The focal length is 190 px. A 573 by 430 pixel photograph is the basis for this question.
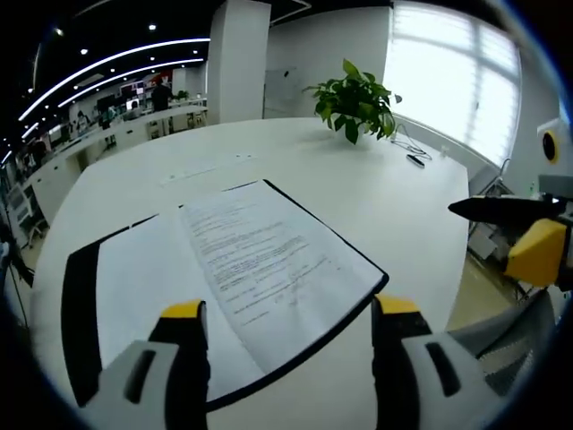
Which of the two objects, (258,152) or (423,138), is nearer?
(258,152)

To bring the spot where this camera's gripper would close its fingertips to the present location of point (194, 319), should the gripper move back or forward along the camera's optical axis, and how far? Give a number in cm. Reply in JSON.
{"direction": "back", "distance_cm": 4.2}

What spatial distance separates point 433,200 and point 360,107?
1.284 feet

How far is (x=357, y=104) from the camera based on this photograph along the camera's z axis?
59.8cm

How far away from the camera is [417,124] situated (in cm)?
159.9

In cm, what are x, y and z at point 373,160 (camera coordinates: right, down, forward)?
(30.8, -19.6, 61.3)

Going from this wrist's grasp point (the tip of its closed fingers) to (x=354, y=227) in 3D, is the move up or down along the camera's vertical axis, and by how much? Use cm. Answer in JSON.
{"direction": "up", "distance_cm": 3.7}

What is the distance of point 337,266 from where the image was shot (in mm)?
226

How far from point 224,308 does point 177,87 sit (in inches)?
271.94

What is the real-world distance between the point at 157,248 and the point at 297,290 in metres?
0.207

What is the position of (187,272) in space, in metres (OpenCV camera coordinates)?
(-0.125, 0.071, 0.202)

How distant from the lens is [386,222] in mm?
325

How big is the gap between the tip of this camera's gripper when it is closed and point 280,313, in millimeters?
73

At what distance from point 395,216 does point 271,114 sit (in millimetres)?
3516

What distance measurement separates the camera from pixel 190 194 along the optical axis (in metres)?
0.348

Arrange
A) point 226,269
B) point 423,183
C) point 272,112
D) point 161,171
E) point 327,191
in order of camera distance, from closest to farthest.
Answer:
point 226,269
point 327,191
point 161,171
point 423,183
point 272,112

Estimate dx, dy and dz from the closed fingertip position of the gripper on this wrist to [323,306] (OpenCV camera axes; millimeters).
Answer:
(34, 39, 66)

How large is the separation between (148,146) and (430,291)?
1.046m

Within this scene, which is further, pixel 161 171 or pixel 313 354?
pixel 161 171

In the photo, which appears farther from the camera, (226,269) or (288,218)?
(288,218)

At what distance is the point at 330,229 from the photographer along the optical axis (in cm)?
29.8

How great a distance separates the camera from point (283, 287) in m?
0.200

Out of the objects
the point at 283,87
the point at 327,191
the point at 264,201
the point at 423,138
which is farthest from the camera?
the point at 283,87

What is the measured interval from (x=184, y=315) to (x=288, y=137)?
755mm

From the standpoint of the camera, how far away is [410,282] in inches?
8.58

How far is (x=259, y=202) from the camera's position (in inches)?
13.06

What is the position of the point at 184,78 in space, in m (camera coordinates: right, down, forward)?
(-3.405, -4.491, 4.276)
